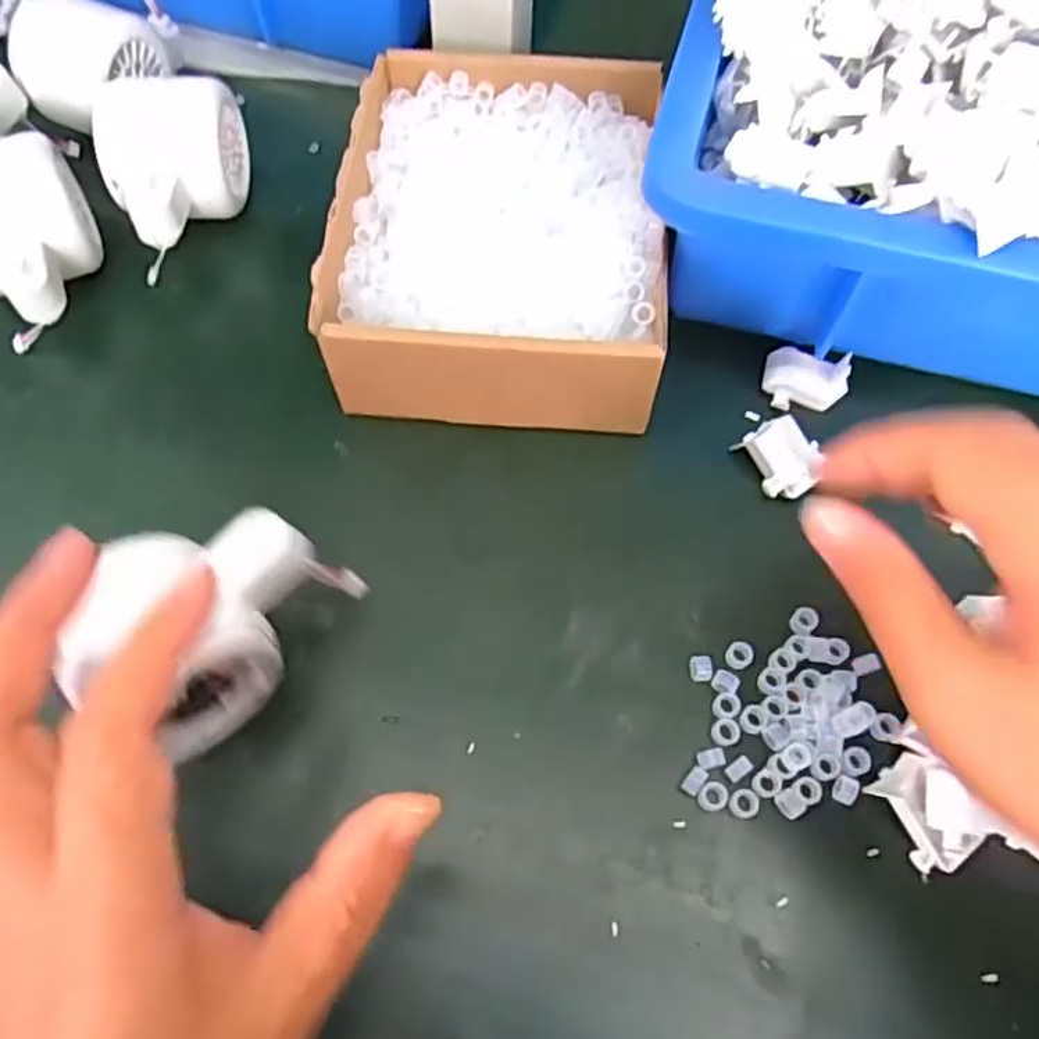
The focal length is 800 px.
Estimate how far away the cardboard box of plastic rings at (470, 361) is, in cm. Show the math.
Edge pixels: (486, 53), (486, 426)
True size ~ 16.2 cm
Size in pixels = 426 - 53 = 373 px
Depth = focal length * true size / size in pixels = 800 * 16.2 / 373 = 34.7 cm
